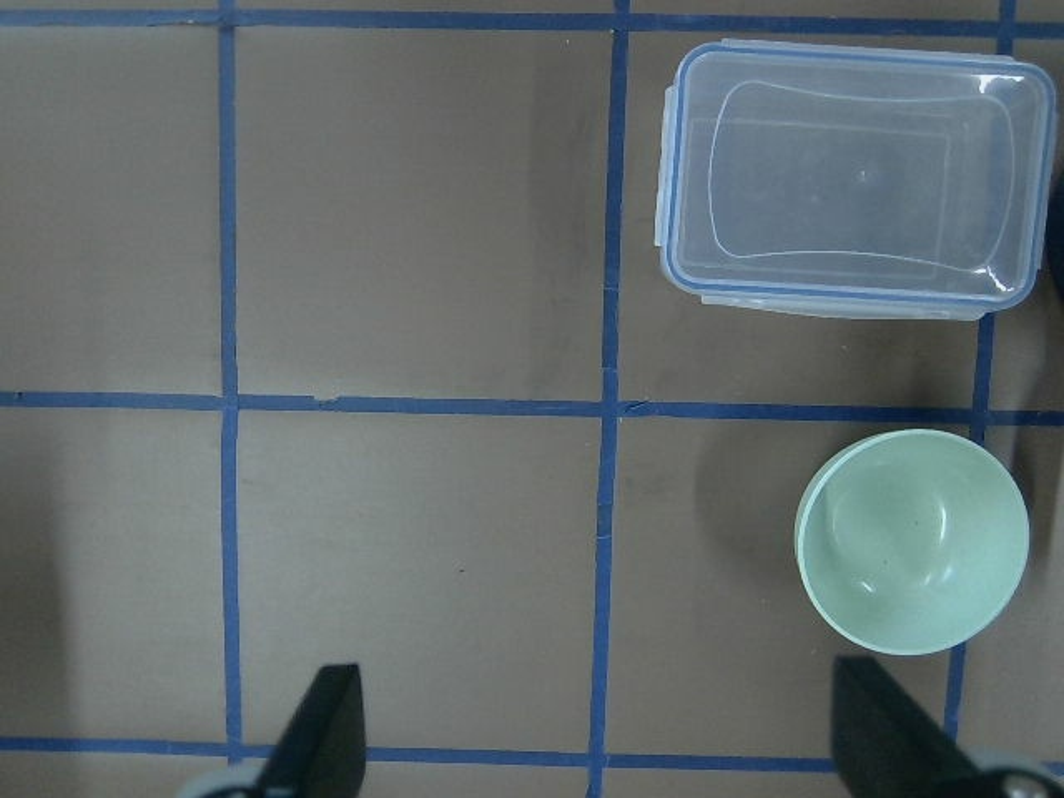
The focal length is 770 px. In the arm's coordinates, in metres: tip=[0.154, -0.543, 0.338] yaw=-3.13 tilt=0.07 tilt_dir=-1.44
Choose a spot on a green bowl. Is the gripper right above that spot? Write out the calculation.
Green bowl: pixel (910, 524)
Going straight down, the gripper lands at: (561, 467)
Error right in the image ≈ 0.224 m
Error up in the image ≈ -0.042 m
Image right, in the arm's axes = (cos(yaw), sin(yaw)) = (cos(-3.13), sin(-3.13)) = (-1.000, -0.012)
Image up, in the arm's axes = (-sin(yaw), cos(yaw)) = (0.012, -1.000)
Move = error right × image right + error up × image up = 0.224 × (-1.000, -0.012) + (-0.042) × (0.012, -1.000) = (-0.225, 0.039) m
Target = tip + move = (0.154, -0.543) + (-0.225, 0.039) = (-0.071, -0.504) m
Length of the move = √((-0.225)² + 0.039²) = 0.228 m
Lined up (within 0.02 m)? 0.228 ≥ 0.02, so no
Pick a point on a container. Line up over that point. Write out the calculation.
Container: pixel (840, 182)
Going straight down, the gripper lands at: (561, 467)
Error right in the image ≈ 0.153 m
Error up in the image ≈ 0.161 m
Image right, in the arm's axes = (cos(yaw), sin(yaw)) = (cos(-3.13), sin(-3.13)) = (-1.000, -0.012)
Image up, in the arm's axes = (-sin(yaw), cos(yaw)) = (0.012, -1.000)
Move = error right × image right + error up × image up = 0.153 × (-1.000, -0.012) + 0.161 × (0.012, -1.000) = (-0.151, -0.163) m
Target = tip + move = (0.154, -0.543) + (-0.151, -0.163) = (0.003, -0.706) m
Length of the move = √((-0.151)² + (-0.163)²) = 0.222 m
Lined up to begin with (within 0.02 m)? 0.222 ≥ 0.02, so no
